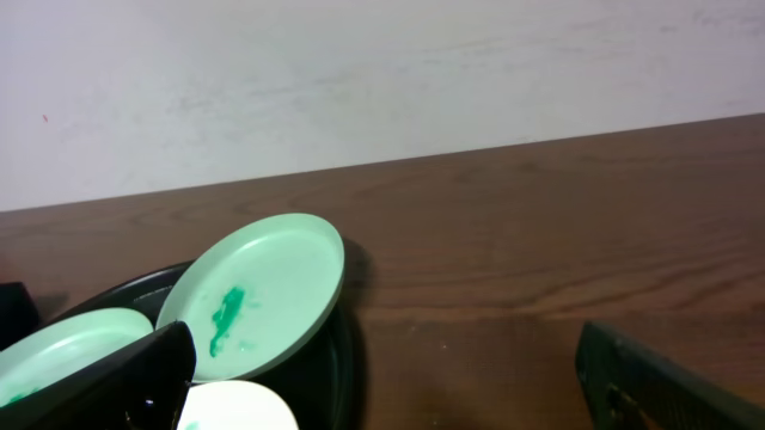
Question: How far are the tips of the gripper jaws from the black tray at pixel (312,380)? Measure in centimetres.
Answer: 21.4 centimeters.

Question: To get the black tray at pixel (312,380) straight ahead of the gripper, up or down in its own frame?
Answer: Down.

